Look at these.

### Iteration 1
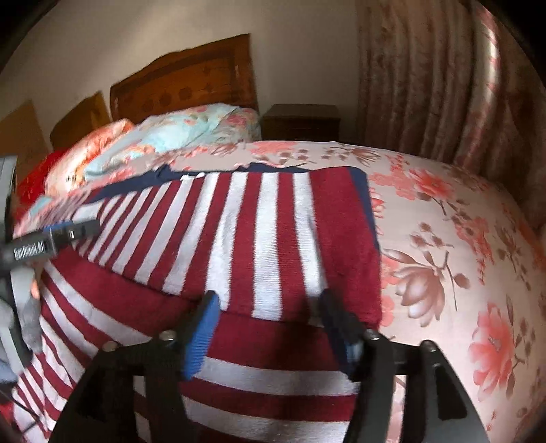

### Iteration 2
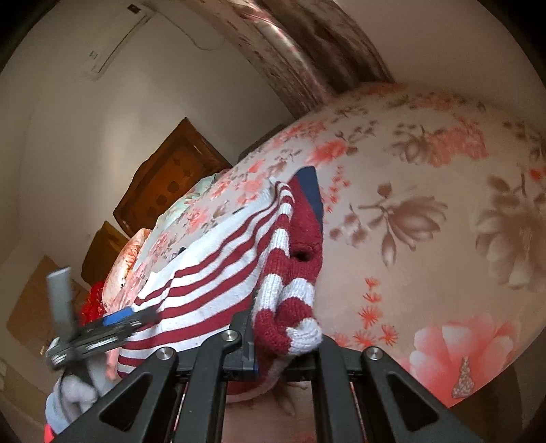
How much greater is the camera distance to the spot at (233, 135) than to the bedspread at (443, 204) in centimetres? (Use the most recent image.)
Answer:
155.5
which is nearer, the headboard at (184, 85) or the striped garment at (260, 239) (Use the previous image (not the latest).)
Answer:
striped garment
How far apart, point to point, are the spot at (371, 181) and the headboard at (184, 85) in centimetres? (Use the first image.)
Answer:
166.2
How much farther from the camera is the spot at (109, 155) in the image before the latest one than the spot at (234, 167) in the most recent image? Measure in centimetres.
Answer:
15.2
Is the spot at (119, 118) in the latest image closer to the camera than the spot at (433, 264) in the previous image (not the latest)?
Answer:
nope
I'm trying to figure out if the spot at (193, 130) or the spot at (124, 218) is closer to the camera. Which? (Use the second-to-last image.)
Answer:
spot at (124, 218)
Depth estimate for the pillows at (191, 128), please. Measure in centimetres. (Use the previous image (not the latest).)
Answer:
88.1
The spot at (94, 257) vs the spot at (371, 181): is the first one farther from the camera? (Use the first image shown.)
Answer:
nope
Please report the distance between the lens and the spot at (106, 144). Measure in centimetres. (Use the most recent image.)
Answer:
157.9
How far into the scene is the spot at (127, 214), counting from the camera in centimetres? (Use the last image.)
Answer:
198.7
